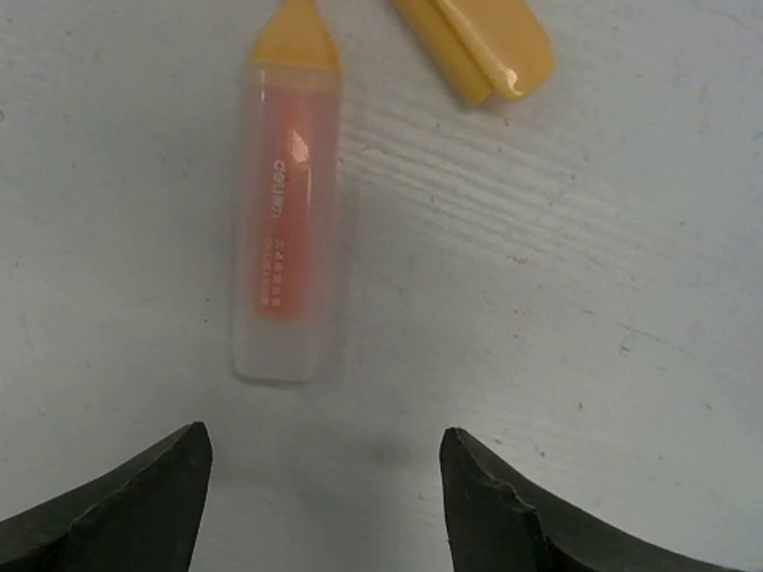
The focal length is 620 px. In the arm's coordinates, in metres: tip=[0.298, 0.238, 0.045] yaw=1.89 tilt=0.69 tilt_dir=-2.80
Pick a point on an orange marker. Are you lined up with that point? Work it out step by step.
Orange marker: pixel (294, 79)
Where the gripper would land if lowered straight down: (330, 412)
Error right in the picture ≈ -0.008 m
Error up in the picture ≈ 0.087 m
Picture right, in the arm's axes = (cos(yaw), sin(yaw)) = (cos(1.89), sin(1.89)) = (-0.314, 0.949)
Picture up, in the arm's axes = (-sin(yaw), cos(yaw)) = (-0.949, -0.314)
Move = error right × picture right + error up × picture up = -0.008 × (-0.314, 0.949) + 0.087 × (-0.949, -0.314) = (-0.080, -0.035) m
New position = tip + move = (0.298, 0.238) + (-0.080, -0.035) = (0.218, 0.203) m
Distance to move = √((-0.080)² + (-0.035)²) = 0.087 m
Lined up (within 0.02 m)? 0.087 ≥ 0.02, so no
